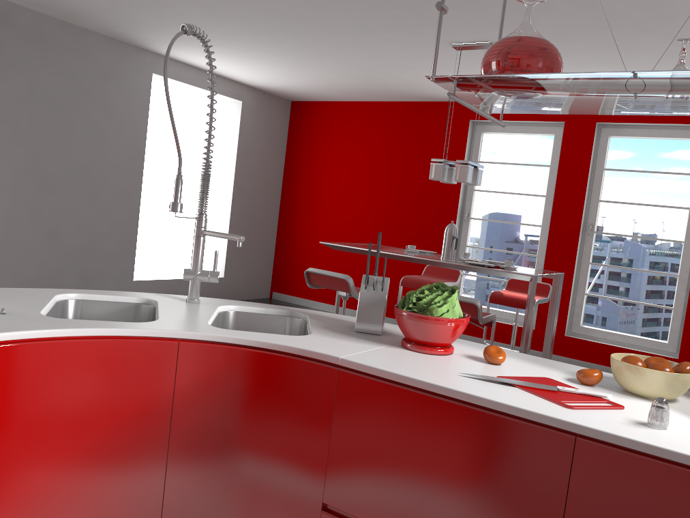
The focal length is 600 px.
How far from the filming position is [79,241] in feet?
18.5

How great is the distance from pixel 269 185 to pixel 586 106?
6.33m

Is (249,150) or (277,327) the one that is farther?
(249,150)

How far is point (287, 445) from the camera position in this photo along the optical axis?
1661mm

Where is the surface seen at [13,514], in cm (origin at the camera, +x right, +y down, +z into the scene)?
(-83, 64, 151)

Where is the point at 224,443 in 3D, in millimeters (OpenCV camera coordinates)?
(-338, 519, 1701)

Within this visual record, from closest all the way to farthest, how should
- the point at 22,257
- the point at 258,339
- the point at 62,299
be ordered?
the point at 258,339, the point at 62,299, the point at 22,257

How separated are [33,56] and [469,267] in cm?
397

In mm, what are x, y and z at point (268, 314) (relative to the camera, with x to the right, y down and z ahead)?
(-277, 199, 2184)

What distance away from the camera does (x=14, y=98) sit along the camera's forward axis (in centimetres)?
497

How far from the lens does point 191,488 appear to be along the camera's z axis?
1710mm

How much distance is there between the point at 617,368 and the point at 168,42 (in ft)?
16.9

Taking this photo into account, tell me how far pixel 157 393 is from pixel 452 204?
5.35 m

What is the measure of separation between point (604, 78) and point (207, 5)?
3.64 metres

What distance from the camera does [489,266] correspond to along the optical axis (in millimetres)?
4155

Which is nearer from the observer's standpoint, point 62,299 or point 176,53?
point 62,299

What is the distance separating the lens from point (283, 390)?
1660 millimetres

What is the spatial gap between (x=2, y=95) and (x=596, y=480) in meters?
5.22

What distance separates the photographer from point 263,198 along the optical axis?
25.2ft

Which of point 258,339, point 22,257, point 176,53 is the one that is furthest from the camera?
point 176,53

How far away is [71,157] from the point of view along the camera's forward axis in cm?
545

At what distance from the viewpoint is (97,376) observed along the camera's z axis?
1599 mm

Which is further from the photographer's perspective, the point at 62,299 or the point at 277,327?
the point at 277,327
